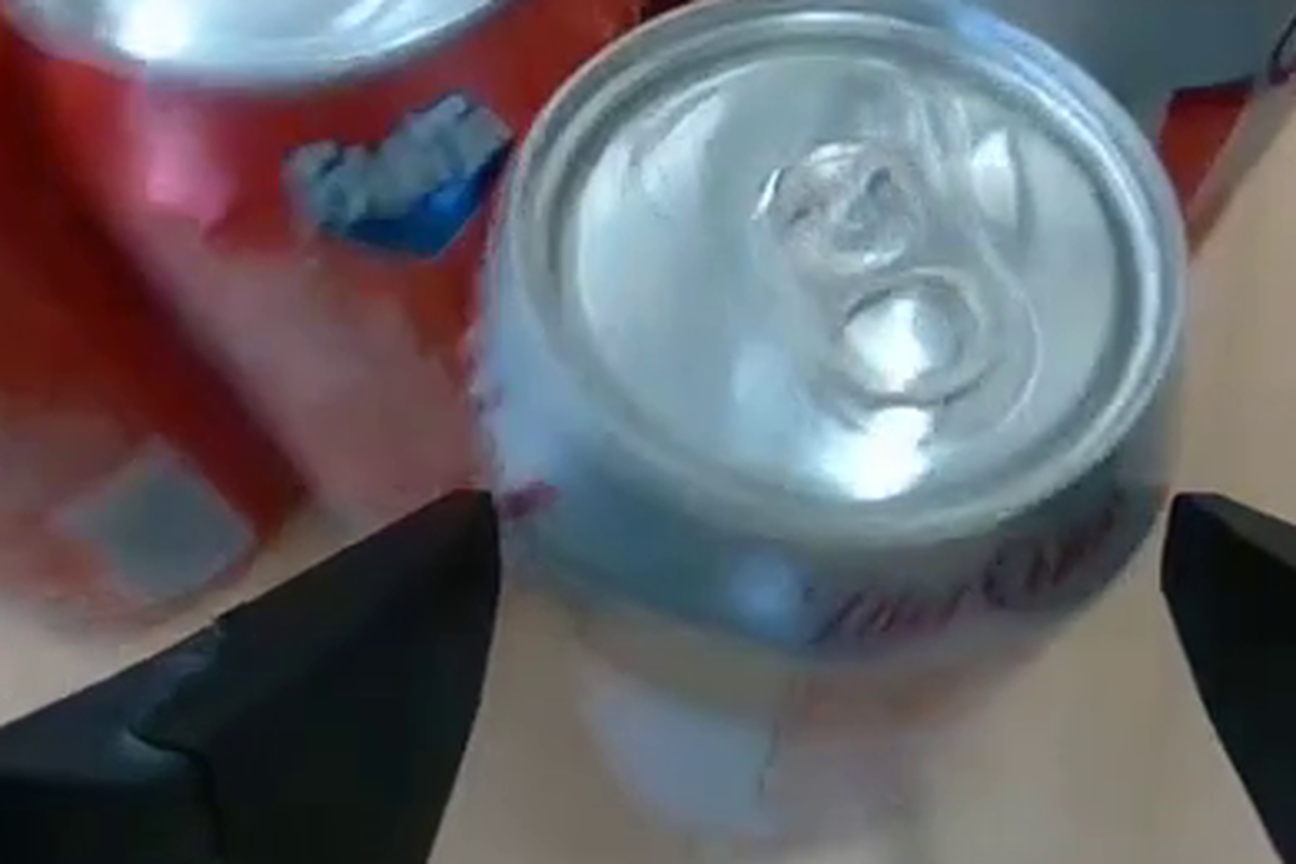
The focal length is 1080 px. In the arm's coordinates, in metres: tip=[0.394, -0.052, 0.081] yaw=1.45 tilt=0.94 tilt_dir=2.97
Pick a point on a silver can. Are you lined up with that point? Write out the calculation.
Silver can: pixel (832, 373)
Spot straight below the gripper: (840, 537)
Offset right in the picture ~ -0.004 m
Offset up in the picture ~ 0.001 m
Picture right, in the arm's axes = (cos(yaw), sin(yaw)) = (cos(1.45), sin(1.45)) = (0.121, 0.993)
Picture up, in the arm's axes = (-sin(yaw), cos(yaw)) = (-0.993, 0.121)
Move = offset right * picture right + offset up * picture up = -0.004 * (0.121, 0.993) + 0.001 * (-0.993, 0.121) = (-0.001, -0.004) m
Target = tip + move = (0.394, -0.052) + (-0.001, -0.004) = (0.393, -0.056) m
Distance to move = sqrt((-0.001)**2 + (-0.004)**2) = 0.004 m
Lined up (within 0.02 m)? 0.004 < 0.02, so yes
